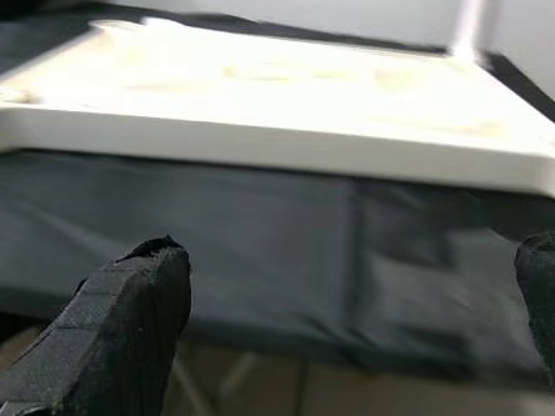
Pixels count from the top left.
> At what distance from the camera does the point at (350, 185) appear in centimetres?
40.2 centimetres
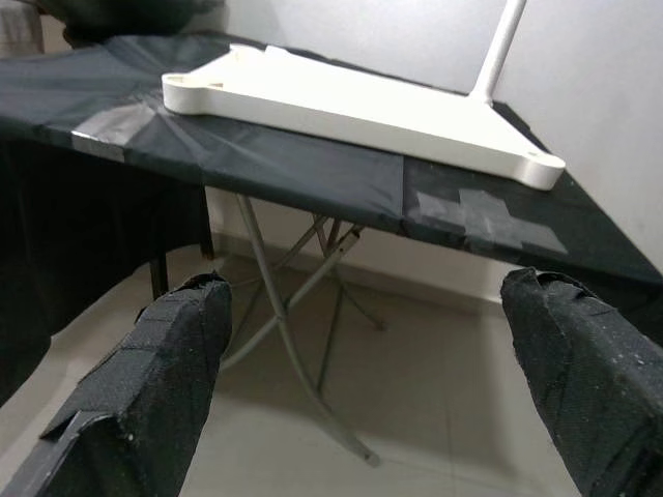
> At what distance from the camera does the point at (246, 48) appear in centimetres?
89.5 centimetres
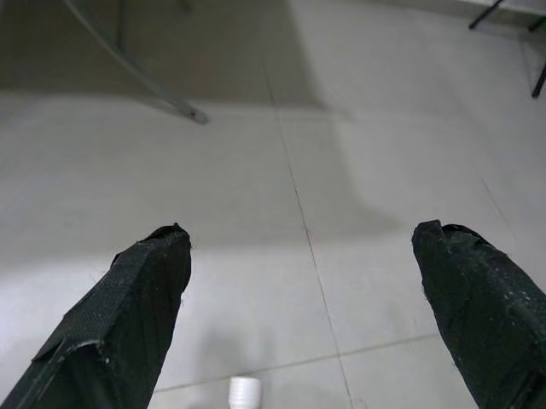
> At what distance from the camera does the point at (450, 248) appear in centimetres?
8.2 centimetres
